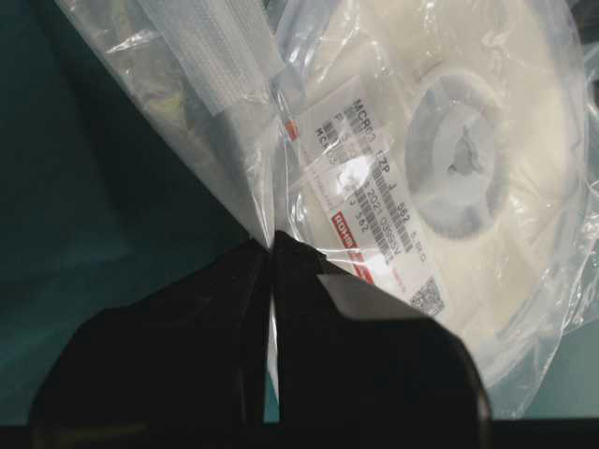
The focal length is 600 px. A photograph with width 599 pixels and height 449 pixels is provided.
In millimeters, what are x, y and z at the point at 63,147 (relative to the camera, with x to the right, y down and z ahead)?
(-51, -17, 135)

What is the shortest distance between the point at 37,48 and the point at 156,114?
0.117 ft

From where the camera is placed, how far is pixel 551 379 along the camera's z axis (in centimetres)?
26.9

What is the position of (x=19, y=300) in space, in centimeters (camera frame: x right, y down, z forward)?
(-5.9, 1.8, 13.1)

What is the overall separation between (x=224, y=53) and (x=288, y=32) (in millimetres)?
24

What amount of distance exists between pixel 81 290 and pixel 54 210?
2.0 cm

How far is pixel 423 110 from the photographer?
0.644ft

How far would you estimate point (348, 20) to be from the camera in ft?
0.60

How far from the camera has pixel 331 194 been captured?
0.18 metres

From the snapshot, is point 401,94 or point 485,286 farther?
point 485,286

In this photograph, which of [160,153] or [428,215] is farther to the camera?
[428,215]

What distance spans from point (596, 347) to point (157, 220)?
0.799ft

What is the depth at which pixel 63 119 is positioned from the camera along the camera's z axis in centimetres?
13.4

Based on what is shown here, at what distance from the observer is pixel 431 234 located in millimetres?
198

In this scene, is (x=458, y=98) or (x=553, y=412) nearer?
(x=458, y=98)

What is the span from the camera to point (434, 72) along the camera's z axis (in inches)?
7.83

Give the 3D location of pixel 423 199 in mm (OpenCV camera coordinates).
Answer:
(44, -7, 196)

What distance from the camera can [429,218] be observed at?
197 mm

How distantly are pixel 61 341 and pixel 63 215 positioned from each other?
0.03 meters

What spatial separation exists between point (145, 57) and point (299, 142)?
1.91 inches

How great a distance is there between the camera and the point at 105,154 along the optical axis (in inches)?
5.52

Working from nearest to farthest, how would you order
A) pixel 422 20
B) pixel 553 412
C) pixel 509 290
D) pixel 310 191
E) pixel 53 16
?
pixel 53 16 → pixel 310 191 → pixel 422 20 → pixel 509 290 → pixel 553 412

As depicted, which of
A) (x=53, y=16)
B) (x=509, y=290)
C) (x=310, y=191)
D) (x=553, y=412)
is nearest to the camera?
(x=53, y=16)
